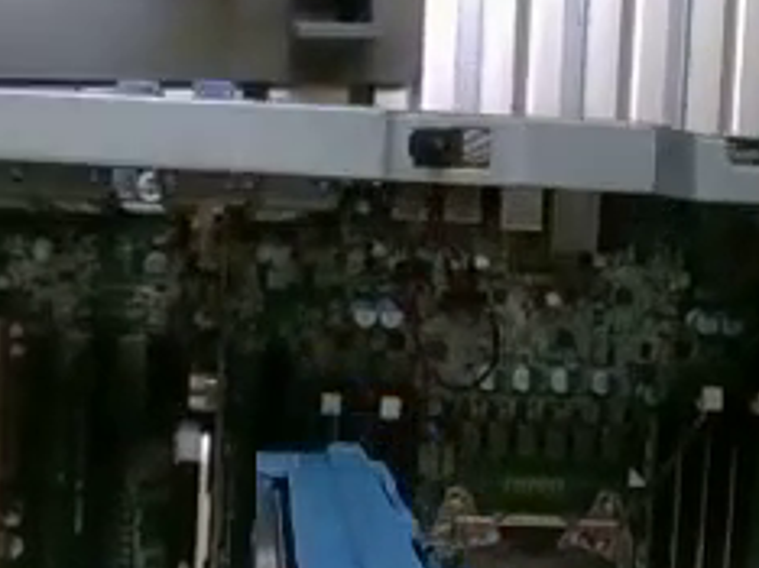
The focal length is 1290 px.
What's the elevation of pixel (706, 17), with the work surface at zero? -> 0.0 in
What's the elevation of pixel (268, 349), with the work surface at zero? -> 1.0 in
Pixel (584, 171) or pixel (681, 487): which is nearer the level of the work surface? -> pixel (681, 487)
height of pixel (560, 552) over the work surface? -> 1.0 in
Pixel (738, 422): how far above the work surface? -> 1.0 in
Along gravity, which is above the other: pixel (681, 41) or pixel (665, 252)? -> pixel (665, 252)
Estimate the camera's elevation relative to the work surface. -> 18.7 in
